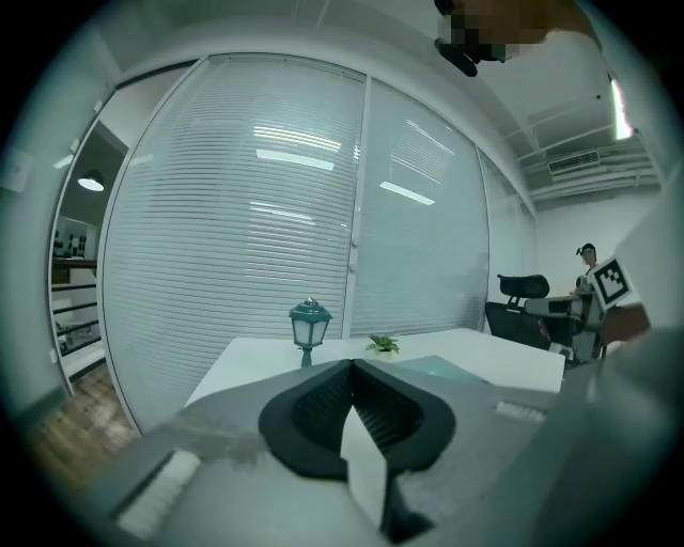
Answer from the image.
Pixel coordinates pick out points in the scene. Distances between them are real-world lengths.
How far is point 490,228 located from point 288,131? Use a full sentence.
Point 288,131 lies at a distance from point 490,228 of about 1426 mm.

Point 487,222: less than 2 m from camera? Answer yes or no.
Yes.

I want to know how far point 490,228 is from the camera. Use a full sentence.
In this image, the depth of point 490,228 is roughly 962 mm.

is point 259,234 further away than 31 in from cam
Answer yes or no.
No.

